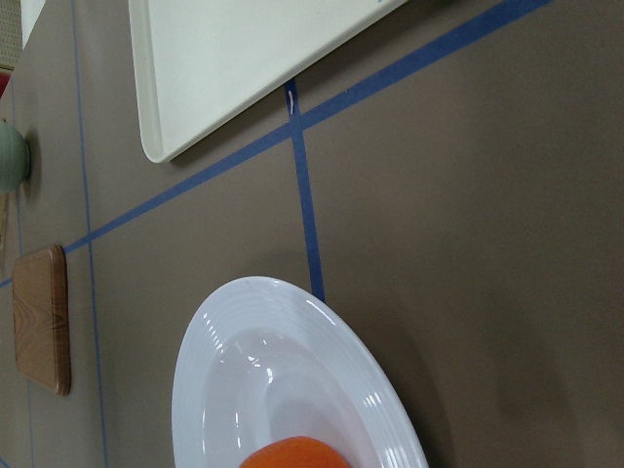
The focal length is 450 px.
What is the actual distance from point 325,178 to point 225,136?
0.112m

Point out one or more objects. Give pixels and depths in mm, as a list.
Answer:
- plate (293, 391): 268 mm
- orange (293, 454): 238 mm

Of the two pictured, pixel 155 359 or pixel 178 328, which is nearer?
pixel 178 328

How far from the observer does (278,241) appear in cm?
29.4

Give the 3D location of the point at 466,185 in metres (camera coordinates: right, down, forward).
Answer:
(0.067, -0.021, 0.198)

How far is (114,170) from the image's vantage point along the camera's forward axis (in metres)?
0.499

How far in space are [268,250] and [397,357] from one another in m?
0.116

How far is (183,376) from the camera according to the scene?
31.8 centimetres

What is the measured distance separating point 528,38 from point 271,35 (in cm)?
16.7

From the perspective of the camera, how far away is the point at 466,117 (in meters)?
0.198

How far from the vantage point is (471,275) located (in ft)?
0.646

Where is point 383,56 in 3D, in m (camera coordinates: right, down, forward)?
(0.036, -0.090, 0.229)

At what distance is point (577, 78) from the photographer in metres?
0.166

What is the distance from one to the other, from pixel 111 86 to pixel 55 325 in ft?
1.177

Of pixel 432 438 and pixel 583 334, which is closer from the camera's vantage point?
pixel 583 334

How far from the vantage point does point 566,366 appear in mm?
170

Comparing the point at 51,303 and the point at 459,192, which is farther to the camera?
the point at 51,303

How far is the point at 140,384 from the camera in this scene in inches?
18.08
